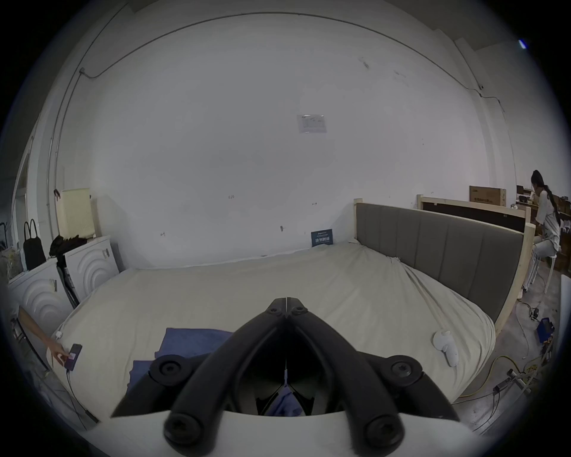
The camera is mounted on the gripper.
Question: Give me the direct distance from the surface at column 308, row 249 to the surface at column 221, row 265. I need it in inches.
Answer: About 24.7 inches, straight-line.

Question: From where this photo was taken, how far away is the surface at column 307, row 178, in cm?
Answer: Around 122.8 centimetres.

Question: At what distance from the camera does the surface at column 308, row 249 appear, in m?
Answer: 1.217 metres or so.

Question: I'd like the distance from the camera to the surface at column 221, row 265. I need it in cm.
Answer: It's 110.2 centimetres away.

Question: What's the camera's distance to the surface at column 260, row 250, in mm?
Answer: Around 1283 millimetres.

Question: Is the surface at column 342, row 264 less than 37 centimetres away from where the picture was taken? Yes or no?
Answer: no

